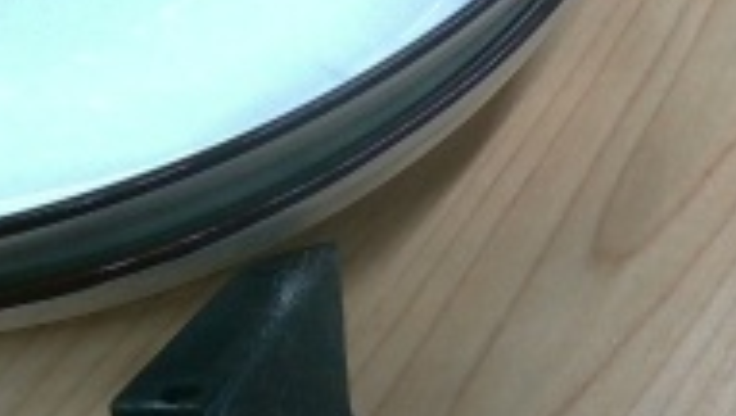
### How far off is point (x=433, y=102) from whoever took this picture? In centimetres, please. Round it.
Around 9 cm.

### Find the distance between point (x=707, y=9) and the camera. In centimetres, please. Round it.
That's 13 cm.

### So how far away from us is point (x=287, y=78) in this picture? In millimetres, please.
Somewhere near 125 mm.

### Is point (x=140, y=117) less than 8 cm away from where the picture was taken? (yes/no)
No

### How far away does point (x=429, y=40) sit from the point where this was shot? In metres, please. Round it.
About 0.08 m from the camera.

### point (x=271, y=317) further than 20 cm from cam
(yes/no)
No

